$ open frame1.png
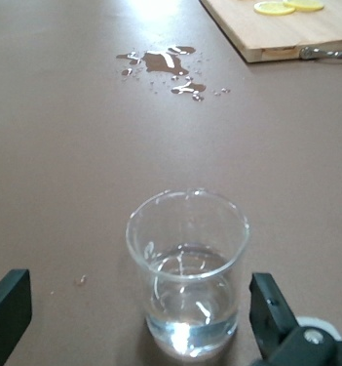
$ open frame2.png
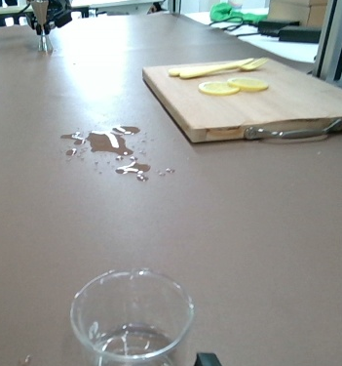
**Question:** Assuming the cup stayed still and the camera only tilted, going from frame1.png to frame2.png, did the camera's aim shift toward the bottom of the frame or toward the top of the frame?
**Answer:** toward the top of the frame

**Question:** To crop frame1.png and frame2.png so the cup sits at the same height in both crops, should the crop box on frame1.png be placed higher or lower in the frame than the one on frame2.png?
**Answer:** higher

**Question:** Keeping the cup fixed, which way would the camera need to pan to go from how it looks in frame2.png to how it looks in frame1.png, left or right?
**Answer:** left

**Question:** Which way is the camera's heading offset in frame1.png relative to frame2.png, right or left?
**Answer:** left

